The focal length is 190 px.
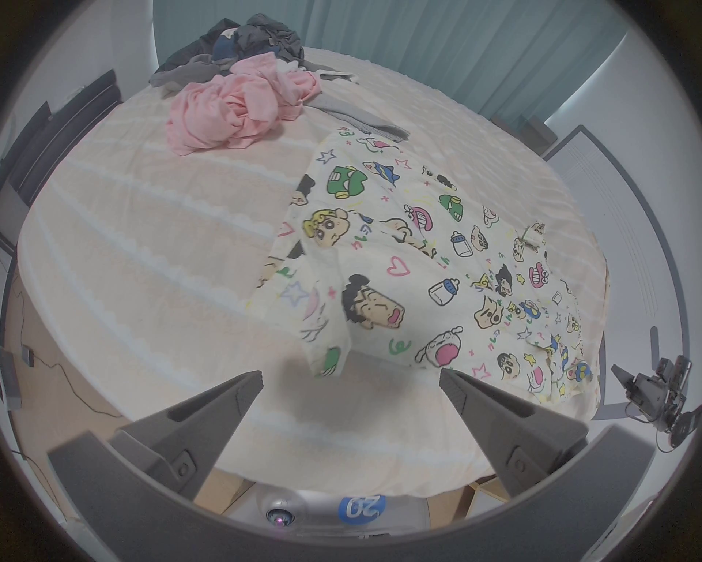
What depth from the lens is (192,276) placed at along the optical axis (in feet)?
0.48

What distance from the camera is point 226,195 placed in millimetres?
183

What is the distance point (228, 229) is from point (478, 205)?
1.140ft

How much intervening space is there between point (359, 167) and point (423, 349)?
0.22m

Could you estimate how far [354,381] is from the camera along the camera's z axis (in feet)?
0.49

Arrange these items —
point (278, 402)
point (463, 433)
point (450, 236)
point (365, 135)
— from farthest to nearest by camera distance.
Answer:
1. point (365, 135)
2. point (450, 236)
3. point (463, 433)
4. point (278, 402)

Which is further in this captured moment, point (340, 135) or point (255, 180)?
point (340, 135)

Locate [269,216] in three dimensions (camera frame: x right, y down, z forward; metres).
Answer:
(-0.086, -0.068, 0.186)

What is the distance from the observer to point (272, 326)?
149mm

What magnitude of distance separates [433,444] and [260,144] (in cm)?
43.2

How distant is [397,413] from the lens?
0.487 ft

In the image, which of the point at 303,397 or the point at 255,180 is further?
the point at 255,180

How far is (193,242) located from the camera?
15.6 cm

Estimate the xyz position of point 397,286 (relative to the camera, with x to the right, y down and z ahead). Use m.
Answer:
(0.044, 0.005, 0.177)

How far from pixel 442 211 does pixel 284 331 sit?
247 mm

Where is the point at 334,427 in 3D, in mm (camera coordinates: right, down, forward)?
(-13, 123, 135)

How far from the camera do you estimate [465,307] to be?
0.18 m

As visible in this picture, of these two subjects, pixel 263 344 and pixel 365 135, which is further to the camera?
pixel 365 135

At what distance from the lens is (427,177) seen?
0.838 feet

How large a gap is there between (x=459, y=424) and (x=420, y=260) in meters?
0.19

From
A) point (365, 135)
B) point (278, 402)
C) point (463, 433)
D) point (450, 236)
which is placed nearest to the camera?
point (278, 402)

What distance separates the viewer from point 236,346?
137mm

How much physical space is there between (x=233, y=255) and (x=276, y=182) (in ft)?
0.35
